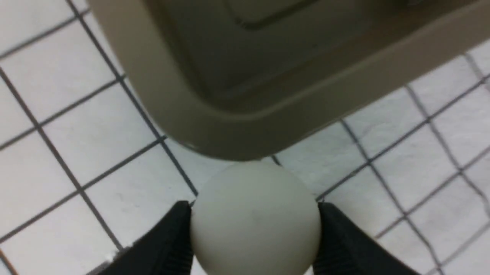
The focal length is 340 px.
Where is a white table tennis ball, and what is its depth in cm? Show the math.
Pixel: (255, 225)
Edges: (191, 218), (319, 218)
Span in pixels = 319 - 191 = 128 px
Physical span ≈ 3.7 cm
Distance = focal length * physical span / span in pixels = 340 * 3.7 / 128 = 9.8 cm
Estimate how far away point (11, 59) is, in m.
0.163
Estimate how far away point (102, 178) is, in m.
0.168
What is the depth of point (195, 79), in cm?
17.3
